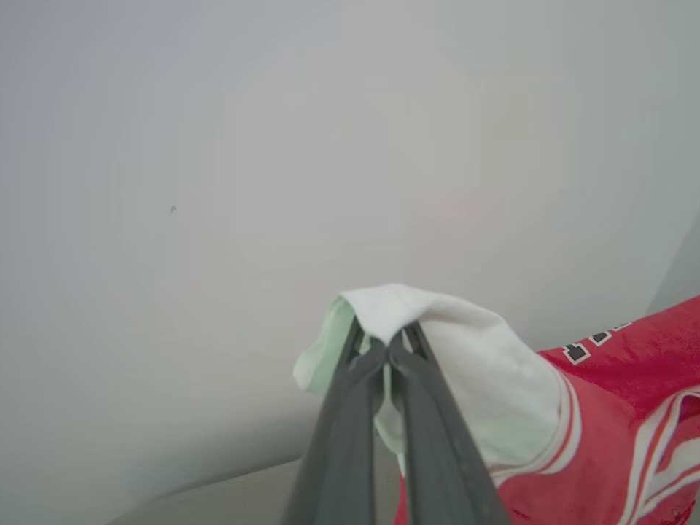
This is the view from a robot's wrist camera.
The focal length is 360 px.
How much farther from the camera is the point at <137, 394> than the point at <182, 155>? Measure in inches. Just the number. 6.7
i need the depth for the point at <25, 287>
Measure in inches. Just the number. 16.0
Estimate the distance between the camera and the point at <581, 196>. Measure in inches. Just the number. 16.7
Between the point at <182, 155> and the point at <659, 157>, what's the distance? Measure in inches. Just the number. 21.7
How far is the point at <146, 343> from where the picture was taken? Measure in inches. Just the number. 18.5
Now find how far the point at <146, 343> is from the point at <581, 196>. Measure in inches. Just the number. 22.7
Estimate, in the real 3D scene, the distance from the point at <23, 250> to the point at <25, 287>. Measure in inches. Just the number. 1.9
